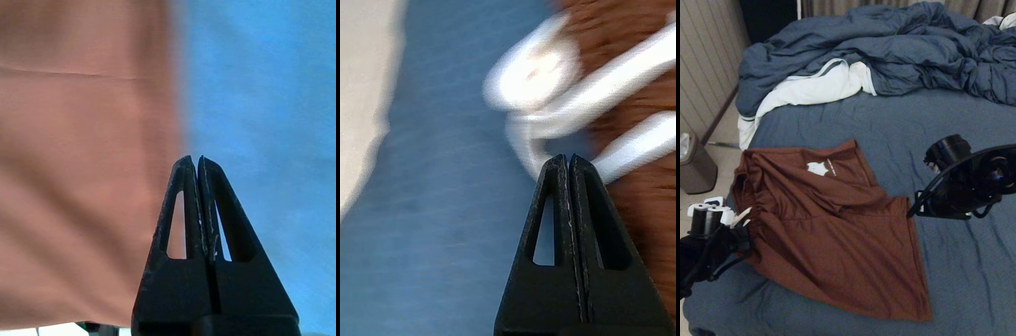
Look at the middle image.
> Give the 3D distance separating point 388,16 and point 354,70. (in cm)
16.6cm
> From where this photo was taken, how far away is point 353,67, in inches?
Estimated at 34.9in.
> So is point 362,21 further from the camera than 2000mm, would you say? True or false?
False
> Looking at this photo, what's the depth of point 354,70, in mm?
Point 354,70 sits about 886mm away.
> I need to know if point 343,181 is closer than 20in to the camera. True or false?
False
